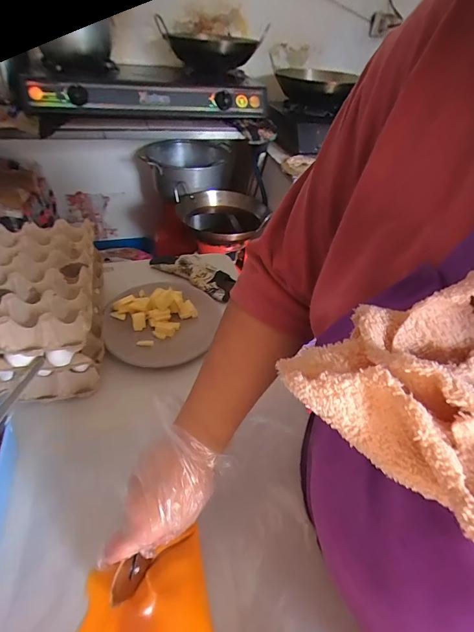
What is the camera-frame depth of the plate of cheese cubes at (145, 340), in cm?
62.9
